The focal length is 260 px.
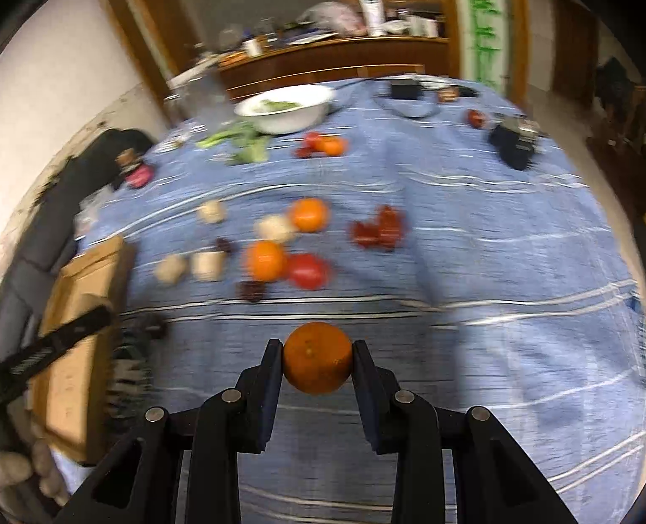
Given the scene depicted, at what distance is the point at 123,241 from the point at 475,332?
409mm

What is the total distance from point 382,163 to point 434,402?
247 mm

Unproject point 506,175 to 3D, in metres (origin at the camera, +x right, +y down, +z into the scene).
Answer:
(0.224, -0.110, 0.244)

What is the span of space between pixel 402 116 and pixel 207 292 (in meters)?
0.367

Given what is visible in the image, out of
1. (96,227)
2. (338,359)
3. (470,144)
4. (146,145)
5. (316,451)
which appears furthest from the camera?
(146,145)

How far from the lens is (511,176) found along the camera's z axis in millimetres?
241

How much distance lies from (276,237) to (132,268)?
0.232m

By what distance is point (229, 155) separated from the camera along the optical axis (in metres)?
0.383

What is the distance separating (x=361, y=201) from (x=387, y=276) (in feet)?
0.279

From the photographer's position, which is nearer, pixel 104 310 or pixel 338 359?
pixel 338 359

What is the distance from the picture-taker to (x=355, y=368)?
0.101 metres

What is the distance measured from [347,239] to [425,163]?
135 millimetres

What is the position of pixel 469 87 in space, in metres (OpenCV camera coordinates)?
(0.311, -0.375, 0.388)

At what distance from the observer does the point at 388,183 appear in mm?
259

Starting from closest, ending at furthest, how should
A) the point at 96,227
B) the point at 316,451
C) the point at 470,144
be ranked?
1. the point at 316,451
2. the point at 470,144
3. the point at 96,227

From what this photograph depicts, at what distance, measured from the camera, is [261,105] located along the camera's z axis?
38.5 cm

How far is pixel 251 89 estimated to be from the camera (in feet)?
2.848

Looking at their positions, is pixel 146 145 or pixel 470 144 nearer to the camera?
pixel 470 144

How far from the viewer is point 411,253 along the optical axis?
0.209m

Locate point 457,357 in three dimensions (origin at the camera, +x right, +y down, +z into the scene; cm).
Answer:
(9.4, 6.5, 15.3)

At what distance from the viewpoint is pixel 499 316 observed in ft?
0.525

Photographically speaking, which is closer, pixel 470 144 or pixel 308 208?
pixel 308 208

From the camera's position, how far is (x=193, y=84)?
0.335 metres
